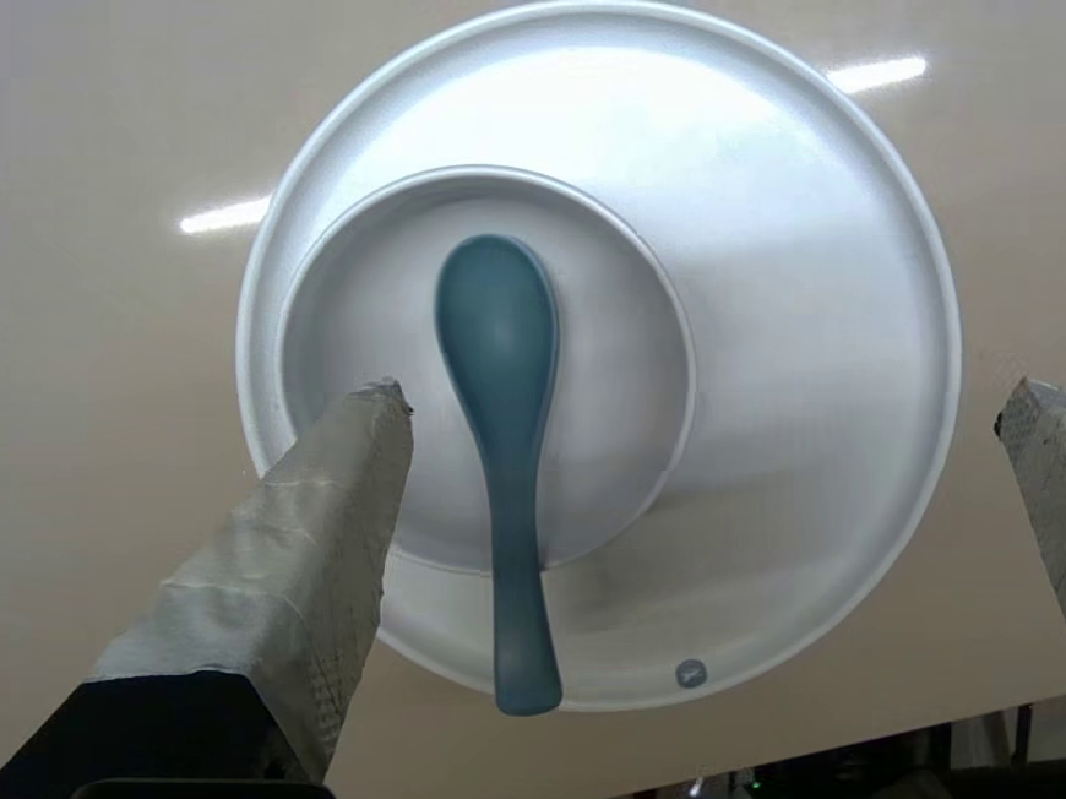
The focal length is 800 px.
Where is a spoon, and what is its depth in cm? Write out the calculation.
Position in the image: (498, 335)
Opposite edges: (482, 235), (557, 704)
Apparent size = √((557 − 482)² + (704 − 235)²) = 475 px
Physical size ≈ 14.5 cm
Distance = focal length × physical size / apparent size = 800 × 14.5 / 475 = 24.4 cm
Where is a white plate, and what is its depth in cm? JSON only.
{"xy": [629, 99], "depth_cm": 26.4}
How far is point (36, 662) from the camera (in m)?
0.308
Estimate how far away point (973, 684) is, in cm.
33.6
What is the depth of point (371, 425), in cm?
11.7
